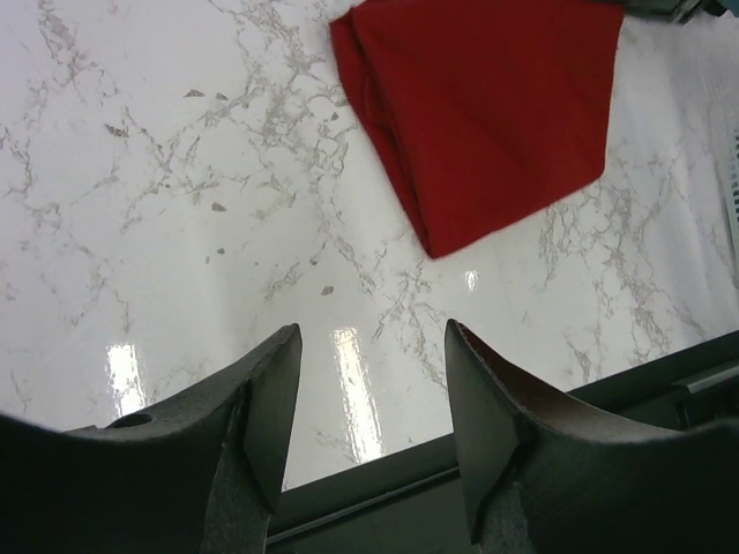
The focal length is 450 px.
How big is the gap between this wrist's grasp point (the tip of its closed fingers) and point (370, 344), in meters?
0.22

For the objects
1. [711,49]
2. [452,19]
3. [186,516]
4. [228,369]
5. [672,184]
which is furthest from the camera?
[711,49]

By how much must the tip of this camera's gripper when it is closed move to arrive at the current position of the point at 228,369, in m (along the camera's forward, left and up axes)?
(-0.046, 0.032, -0.002)

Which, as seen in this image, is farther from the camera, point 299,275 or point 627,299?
point 627,299

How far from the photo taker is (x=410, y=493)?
0.36 meters

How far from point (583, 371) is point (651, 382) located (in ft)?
0.32

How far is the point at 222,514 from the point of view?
0.07 metres

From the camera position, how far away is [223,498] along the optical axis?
74mm

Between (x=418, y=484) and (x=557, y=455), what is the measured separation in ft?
1.13

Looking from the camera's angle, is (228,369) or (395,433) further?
(395,433)

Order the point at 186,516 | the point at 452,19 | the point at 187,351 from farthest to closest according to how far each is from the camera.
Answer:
the point at 452,19 → the point at 187,351 → the point at 186,516

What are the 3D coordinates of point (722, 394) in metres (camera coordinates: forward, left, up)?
(0.495, -0.384, -0.128)

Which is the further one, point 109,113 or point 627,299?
point 627,299

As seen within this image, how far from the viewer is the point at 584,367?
44.3 cm

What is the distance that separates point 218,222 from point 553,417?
31.1 centimetres

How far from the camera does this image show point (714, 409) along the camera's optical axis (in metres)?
0.49

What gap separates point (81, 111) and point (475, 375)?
347 mm

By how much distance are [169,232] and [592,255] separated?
1.316 ft

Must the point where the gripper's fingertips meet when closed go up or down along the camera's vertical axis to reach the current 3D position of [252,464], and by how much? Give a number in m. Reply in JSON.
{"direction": "down", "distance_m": 0.019}

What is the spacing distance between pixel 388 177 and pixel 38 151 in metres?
0.26

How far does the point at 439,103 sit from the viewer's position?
405 millimetres

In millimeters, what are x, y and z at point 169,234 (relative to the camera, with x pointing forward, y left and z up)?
(327, 150, 32)

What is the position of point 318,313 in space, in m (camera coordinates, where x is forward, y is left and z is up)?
(0.358, 0.046, -0.027)

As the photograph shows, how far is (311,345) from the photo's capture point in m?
0.35

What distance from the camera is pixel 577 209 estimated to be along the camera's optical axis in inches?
18.46

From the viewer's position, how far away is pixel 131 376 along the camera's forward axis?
0.31 meters

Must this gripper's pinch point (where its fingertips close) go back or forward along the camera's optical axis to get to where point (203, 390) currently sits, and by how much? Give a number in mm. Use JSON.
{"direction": "back", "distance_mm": 59}
